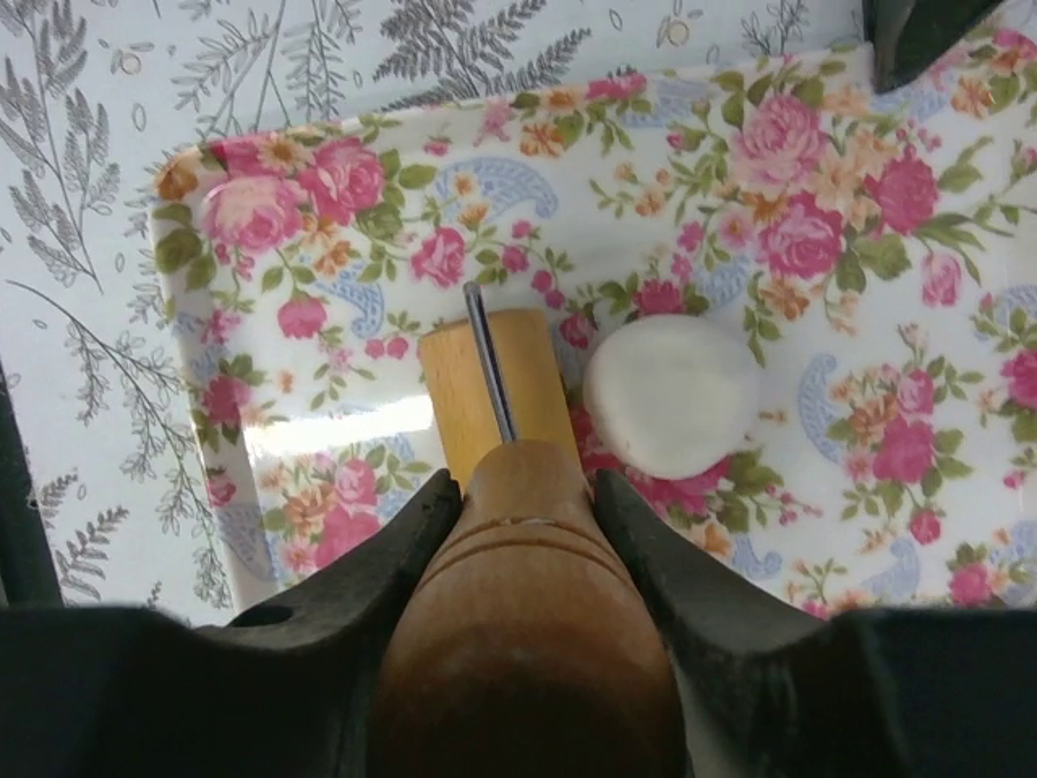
Would an on-camera flash light the dough less strongly than the wooden roller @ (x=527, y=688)? Answer: yes
Sweeping your gaze down the frame from its upper edge, which would you notice first, the dough or the wooden roller? Answer: the dough
To centre the pink floral tray @ (x=770, y=201) in the photo, should the pink floral tray @ (x=770, y=201) be slid left or right, as seen from the camera? Answer: left
